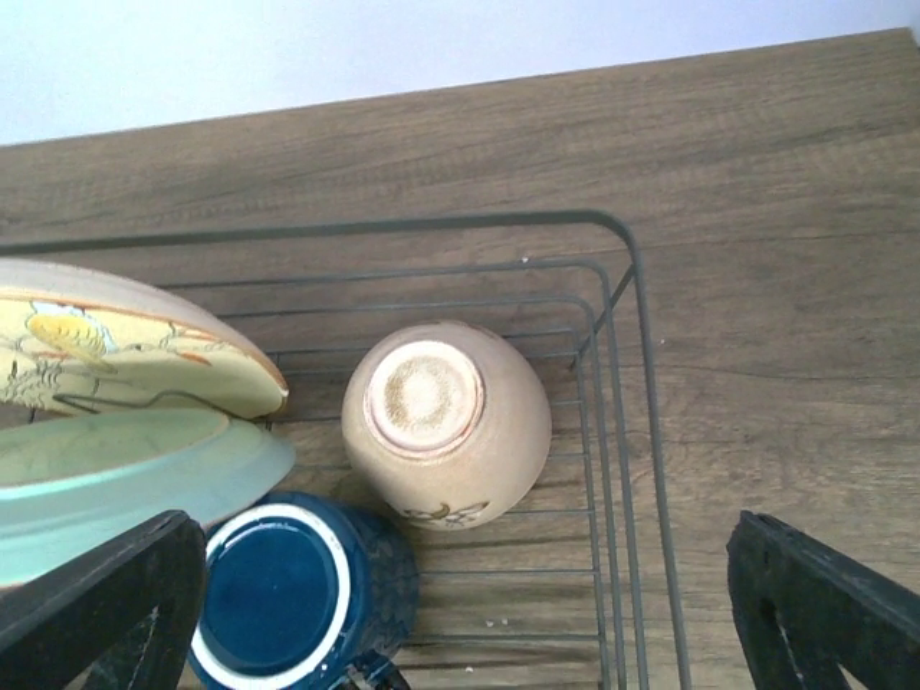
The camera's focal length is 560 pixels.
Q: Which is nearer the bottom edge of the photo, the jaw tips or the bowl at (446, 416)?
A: The jaw tips
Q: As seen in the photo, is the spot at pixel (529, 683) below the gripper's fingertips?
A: Yes
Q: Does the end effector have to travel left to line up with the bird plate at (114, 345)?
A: Yes
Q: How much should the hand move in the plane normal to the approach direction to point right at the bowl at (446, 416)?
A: 0.3in to the left, then 2.8in down
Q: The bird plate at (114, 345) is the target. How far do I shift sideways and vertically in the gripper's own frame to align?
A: 7.0in to the left, then 1.9in down
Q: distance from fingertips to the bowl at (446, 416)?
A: Approximately 6.7in
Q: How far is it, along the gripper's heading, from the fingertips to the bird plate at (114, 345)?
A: Approximately 7.1in
